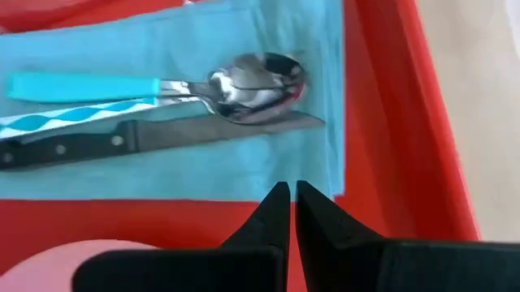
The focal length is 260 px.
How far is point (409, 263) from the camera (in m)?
0.034
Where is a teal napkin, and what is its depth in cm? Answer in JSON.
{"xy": [204, 163], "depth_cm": 15.9}
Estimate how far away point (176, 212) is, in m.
0.167
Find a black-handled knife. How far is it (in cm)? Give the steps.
Position in the image: (163, 137)
Opposite edges: (158, 121), (162, 148)
Size in pixels = √((162 − 158)² + (148 − 121)²) = 27 px
Physical size ≈ 1.7 cm
Depth = focal length × physical size ÷ size in pixels = 260 × 1.7 ÷ 27 = 16.4 cm
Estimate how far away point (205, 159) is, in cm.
15.9
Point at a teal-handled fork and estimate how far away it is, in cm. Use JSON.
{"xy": [82, 87], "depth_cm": 16.5}
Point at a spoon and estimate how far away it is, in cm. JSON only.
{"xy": [260, 80], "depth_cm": 15.0}
